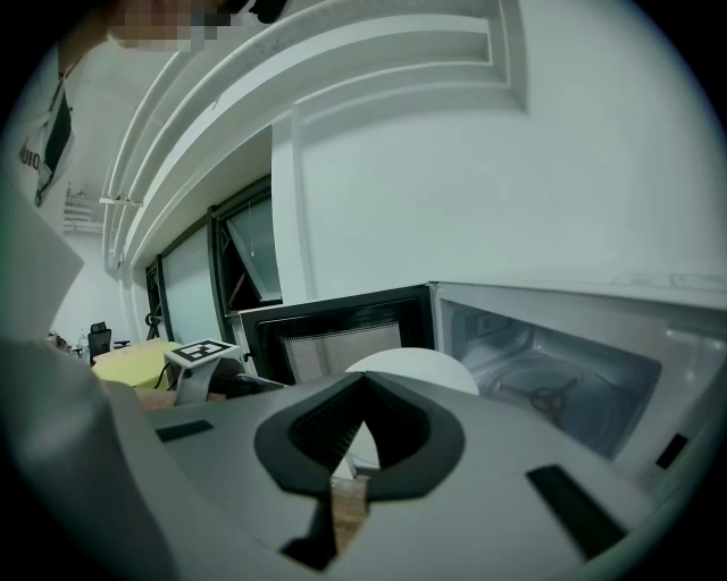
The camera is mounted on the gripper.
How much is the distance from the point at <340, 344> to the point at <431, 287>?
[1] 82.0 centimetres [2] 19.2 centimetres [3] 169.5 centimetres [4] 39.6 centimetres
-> 2
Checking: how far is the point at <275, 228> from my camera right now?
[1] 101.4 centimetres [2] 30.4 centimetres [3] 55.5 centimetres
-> 3
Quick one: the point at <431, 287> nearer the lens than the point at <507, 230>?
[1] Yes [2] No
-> 1
